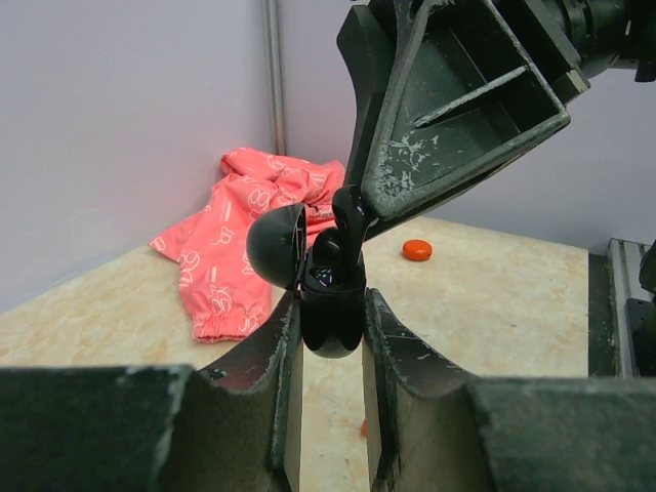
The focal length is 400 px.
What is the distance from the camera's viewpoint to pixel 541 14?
0.147 meters

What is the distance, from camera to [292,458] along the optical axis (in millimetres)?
98

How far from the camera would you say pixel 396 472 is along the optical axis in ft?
0.233

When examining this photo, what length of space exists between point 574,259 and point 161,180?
28.86 inches

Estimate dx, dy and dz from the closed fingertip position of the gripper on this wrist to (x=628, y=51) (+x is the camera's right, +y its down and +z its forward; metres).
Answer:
(0.159, -0.125, 0.065)

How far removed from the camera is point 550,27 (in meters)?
0.146

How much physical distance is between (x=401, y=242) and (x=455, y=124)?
589 millimetres

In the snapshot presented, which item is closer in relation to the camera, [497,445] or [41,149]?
[497,445]

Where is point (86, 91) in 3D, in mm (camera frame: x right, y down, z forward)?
(-362, -228, 582)

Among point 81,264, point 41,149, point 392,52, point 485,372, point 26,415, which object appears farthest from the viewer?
point 81,264

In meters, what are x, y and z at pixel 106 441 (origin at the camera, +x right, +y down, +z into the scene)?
(-0.018, 0.015, 0.031)

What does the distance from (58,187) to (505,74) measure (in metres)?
0.640

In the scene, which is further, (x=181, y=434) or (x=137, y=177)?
(x=137, y=177)

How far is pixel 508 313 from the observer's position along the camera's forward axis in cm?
53.7

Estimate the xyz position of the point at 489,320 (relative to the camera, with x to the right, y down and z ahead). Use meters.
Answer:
(0.205, 0.097, 0.524)

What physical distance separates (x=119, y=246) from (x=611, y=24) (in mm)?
717

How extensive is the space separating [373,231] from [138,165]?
0.665m

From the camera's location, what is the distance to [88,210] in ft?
2.059

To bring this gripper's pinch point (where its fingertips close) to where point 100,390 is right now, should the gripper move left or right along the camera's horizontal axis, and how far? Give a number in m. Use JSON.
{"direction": "left", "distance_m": 0.020}

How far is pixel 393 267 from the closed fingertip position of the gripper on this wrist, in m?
0.507

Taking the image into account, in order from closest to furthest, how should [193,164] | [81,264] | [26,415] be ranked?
[26,415] < [81,264] < [193,164]

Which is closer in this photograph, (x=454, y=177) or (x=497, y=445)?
(x=497, y=445)

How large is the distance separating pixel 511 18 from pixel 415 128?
6.6cm

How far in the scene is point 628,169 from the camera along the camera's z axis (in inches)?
25.98

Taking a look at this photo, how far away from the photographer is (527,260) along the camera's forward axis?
0.660 meters

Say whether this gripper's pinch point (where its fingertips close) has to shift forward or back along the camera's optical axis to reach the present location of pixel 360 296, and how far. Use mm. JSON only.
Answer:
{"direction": "back", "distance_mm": 25}

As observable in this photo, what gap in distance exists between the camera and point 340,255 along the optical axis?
0.409 ft
